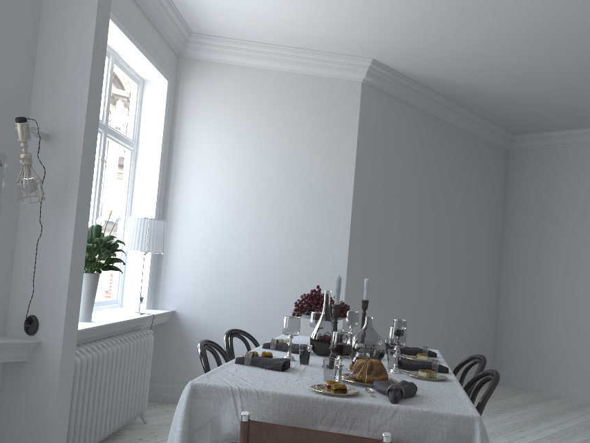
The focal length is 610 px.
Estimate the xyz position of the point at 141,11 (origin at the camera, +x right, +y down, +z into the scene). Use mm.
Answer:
(-1168, -1601, 4709)

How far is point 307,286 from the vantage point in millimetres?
5755

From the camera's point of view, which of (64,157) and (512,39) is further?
(512,39)

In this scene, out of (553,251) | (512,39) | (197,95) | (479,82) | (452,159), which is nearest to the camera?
(512,39)

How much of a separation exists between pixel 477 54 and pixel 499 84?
88 centimetres

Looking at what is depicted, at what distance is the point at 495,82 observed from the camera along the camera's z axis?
625 centimetres

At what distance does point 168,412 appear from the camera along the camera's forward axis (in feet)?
16.8

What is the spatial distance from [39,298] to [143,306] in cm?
235

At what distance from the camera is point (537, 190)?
8.13 metres

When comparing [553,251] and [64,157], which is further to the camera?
[553,251]

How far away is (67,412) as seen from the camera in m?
3.05

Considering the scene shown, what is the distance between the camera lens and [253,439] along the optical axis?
6.19 feet

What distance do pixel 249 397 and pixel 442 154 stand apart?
5.48 meters

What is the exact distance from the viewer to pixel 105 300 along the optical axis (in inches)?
198

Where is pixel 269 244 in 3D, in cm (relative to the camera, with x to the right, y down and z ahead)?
(-24, 21, 572)

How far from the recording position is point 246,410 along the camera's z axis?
2.18 metres

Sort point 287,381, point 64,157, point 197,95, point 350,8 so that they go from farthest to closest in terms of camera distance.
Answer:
point 197,95
point 350,8
point 64,157
point 287,381

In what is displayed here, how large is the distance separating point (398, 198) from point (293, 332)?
3.75 metres

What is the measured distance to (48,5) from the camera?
3.17 m

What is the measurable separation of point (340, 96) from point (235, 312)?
2291 mm

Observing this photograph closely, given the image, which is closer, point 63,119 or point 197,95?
point 63,119

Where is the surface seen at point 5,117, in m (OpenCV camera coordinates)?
(-1.44, -0.52, 3.04)

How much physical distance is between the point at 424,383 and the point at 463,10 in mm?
3147
